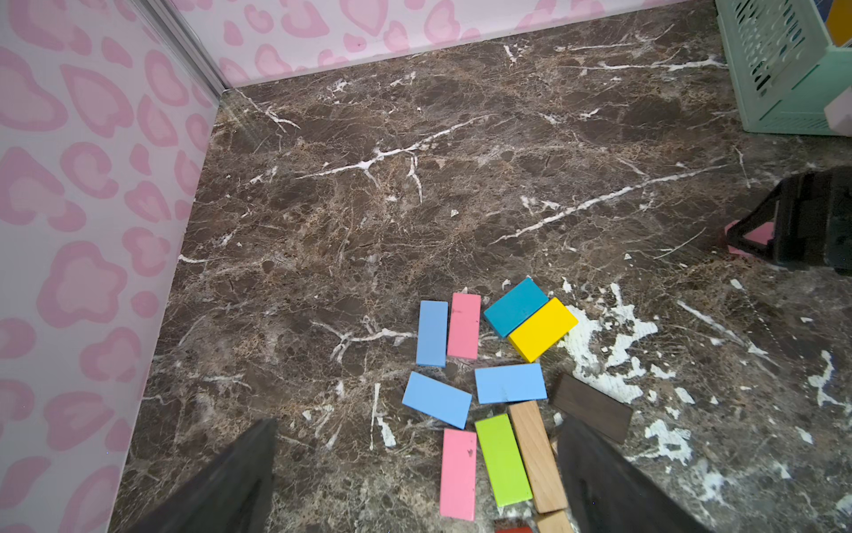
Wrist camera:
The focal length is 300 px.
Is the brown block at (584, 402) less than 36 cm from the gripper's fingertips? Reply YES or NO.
YES.
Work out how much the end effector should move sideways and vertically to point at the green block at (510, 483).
7.7 cm to the right / 17.2 cm down.
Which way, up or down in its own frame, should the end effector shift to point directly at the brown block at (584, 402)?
Down.
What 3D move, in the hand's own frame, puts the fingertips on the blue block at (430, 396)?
1.3 cm to the right / 14.0 cm down / 13.4 cm forward.
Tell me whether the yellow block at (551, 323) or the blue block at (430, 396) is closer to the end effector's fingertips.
The blue block.
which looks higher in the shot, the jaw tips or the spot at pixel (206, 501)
The jaw tips.
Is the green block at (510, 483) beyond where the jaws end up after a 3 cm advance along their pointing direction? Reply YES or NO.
YES.
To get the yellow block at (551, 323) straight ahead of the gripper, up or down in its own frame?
Down.
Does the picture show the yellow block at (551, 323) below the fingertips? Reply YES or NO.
NO.
